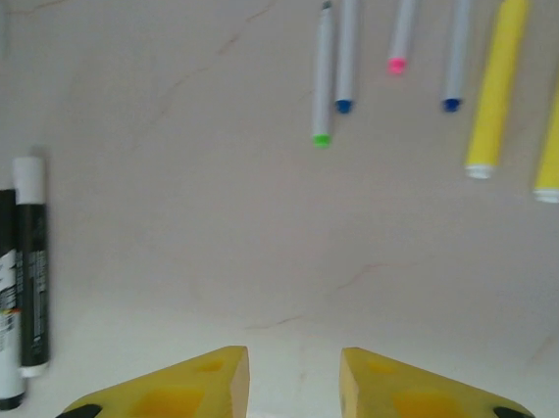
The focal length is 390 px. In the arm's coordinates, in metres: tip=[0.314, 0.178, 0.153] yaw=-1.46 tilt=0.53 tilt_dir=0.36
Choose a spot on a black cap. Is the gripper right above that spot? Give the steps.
Black cap: pixel (7, 198)
Going straight down, the gripper lands at: (326, 294)
Error right in the picture ≈ -0.210 m
Error up in the picture ≈ 0.059 m
Picture right, in the arm's axes = (cos(yaw), sin(yaw)) = (cos(-1.46), sin(-1.46)) = (0.111, -0.994)
Picture up, in the arm's axes = (-sin(yaw), cos(yaw)) = (0.994, 0.111)
Move = error right × picture right + error up × picture up = -0.210 × (0.111, -0.994) + 0.059 × (0.994, 0.111) = (0.035, 0.215) m
New position = tip + move = (0.314, 0.178) + (0.035, 0.215) = (0.349, 0.393) m
Distance to move = √(0.035² + 0.215²) = 0.218 m
Lined up (within 0.02 m)? 0.218 ≥ 0.02, so no
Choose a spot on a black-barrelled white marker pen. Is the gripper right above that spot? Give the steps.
Black-barrelled white marker pen: pixel (28, 168)
Going straight down, the gripper lands at: (326, 294)
Error right in the picture ≈ -0.194 m
Error up in the picture ≈ 0.078 m
Picture right, in the arm's axes = (cos(yaw), sin(yaw)) = (cos(-1.46), sin(-1.46)) = (0.111, -0.994)
Picture up, in the arm's axes = (-sin(yaw), cos(yaw)) = (0.994, 0.111)
Move = error right × picture right + error up × picture up = -0.194 × (0.111, -0.994) + 0.078 × (0.994, 0.111) = (0.056, 0.201) m
New position = tip + move = (0.314, 0.178) + (0.056, 0.201) = (0.370, 0.379) m
Distance to move = √(0.056² + 0.201²) = 0.209 m
Lined up (within 0.02 m)? 0.209 ≥ 0.02, so no
